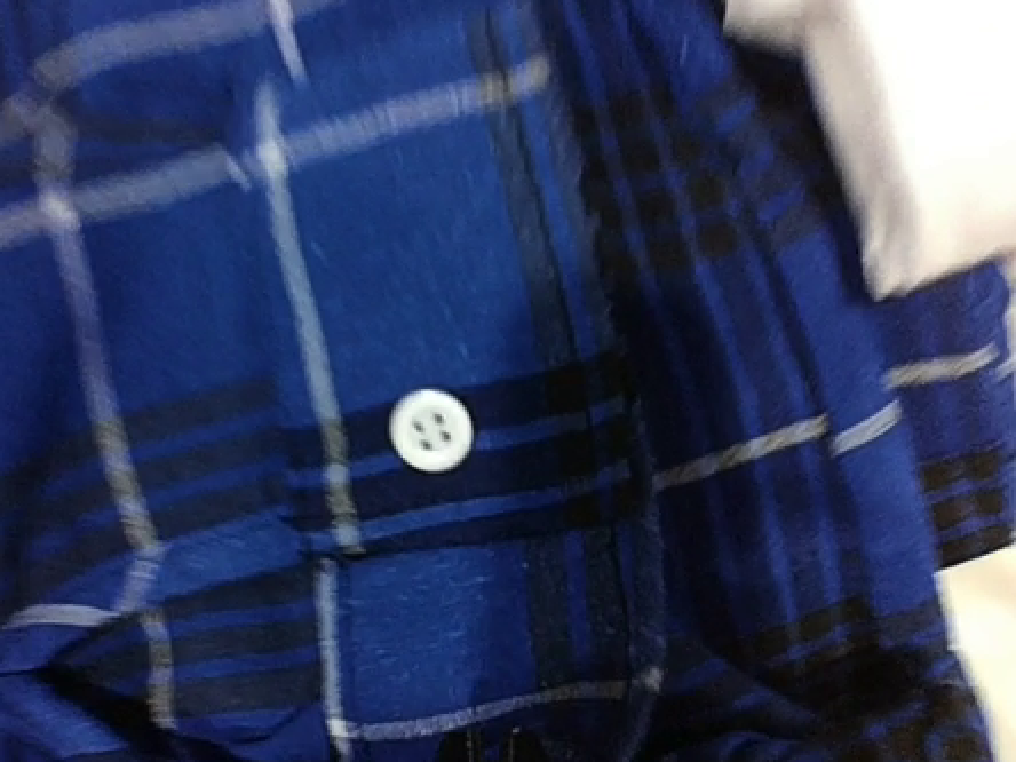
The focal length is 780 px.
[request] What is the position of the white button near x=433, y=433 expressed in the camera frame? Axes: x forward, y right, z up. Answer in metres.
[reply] (0.132, -0.008, -0.012)
